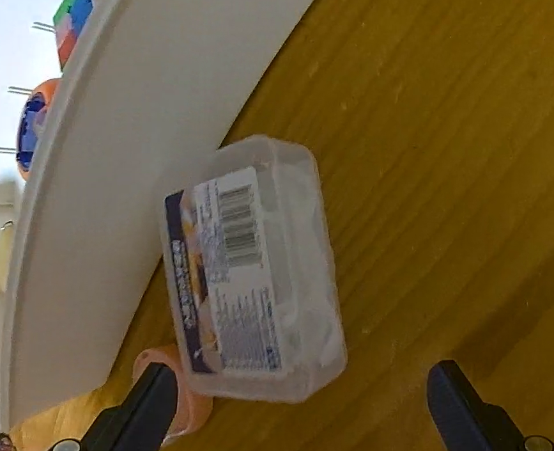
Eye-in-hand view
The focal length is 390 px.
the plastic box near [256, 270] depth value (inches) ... 4.9
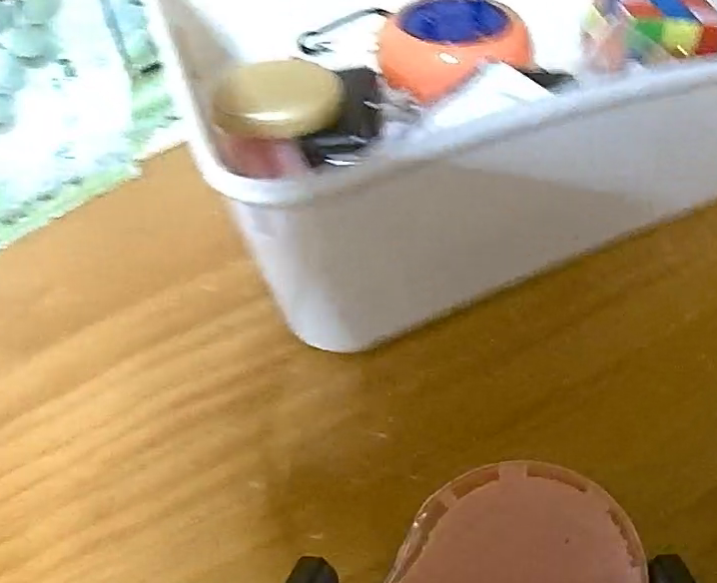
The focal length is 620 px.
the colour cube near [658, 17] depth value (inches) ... 9.4
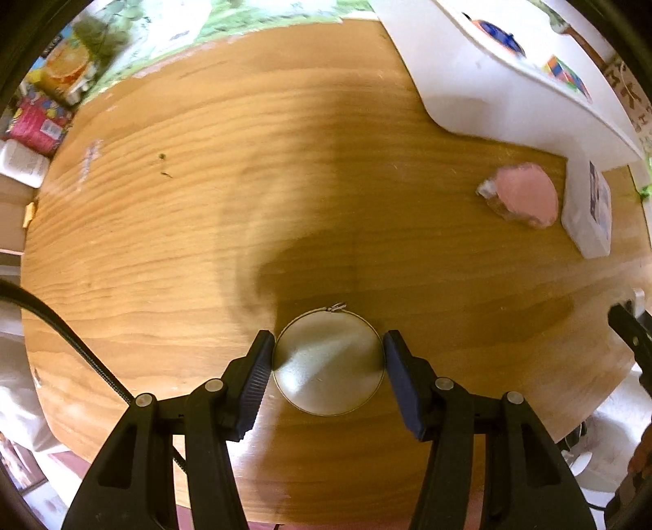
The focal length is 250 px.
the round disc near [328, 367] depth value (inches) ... 4.1
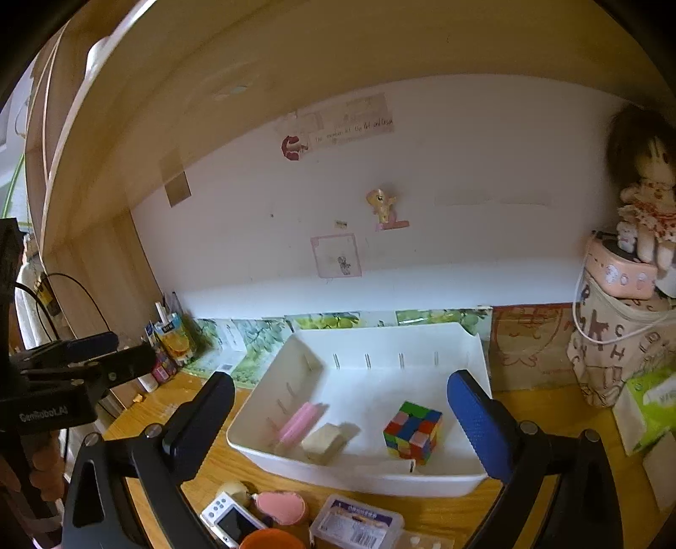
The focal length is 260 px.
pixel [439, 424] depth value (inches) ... 10.6
